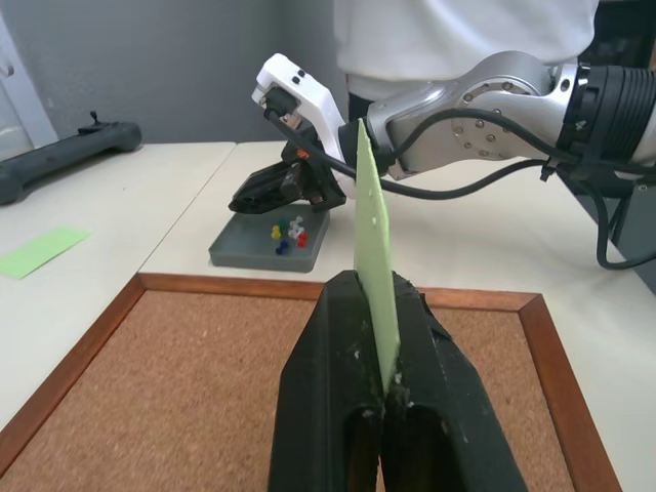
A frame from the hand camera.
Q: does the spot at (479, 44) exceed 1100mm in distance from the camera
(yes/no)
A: no
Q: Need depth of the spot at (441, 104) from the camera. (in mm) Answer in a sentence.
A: The estimated depth of the spot at (441, 104) from the camera is 264mm.
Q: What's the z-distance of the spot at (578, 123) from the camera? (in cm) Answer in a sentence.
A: Along the camera's viewing axis, the spot at (578, 123) is 23.9cm out.
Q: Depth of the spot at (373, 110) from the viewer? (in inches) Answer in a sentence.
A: The z-distance from the camera to the spot at (373, 110) is 11.8in.
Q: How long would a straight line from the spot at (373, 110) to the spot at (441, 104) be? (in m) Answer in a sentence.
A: Measured point to point, the spot at (373, 110) and the spot at (441, 104) are 0.055m apart.
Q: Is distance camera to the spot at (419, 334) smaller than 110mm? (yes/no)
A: yes
